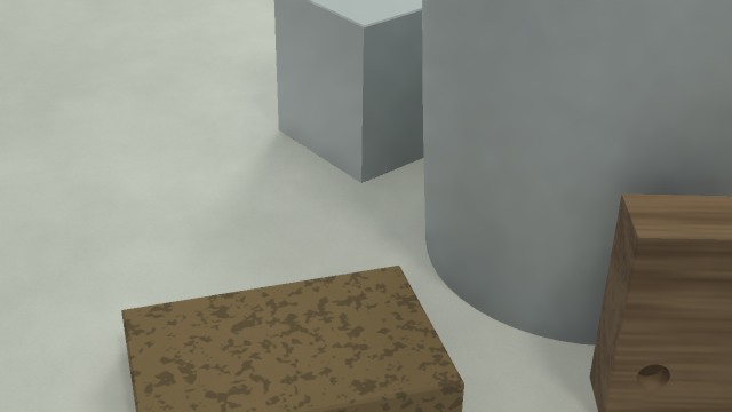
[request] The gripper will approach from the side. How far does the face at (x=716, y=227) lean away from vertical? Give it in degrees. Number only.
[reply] 90
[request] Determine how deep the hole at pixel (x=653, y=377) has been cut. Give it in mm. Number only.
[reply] 6
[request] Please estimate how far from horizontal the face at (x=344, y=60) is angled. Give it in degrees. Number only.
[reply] 90
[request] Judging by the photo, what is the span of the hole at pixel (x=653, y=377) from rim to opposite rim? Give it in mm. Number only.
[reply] 10
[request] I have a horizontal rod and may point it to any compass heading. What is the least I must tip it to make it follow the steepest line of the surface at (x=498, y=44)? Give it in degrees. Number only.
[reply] 87
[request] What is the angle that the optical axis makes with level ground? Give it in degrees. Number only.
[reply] 32
